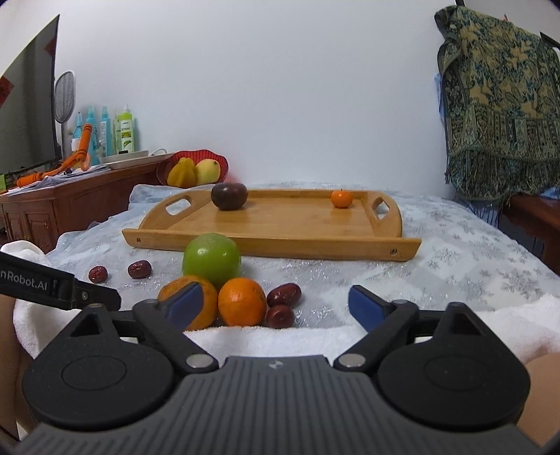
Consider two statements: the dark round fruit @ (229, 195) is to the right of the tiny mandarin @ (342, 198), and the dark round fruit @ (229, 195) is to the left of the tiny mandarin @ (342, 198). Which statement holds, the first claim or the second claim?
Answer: the second claim
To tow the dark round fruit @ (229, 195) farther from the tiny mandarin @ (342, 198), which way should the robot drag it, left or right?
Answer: left
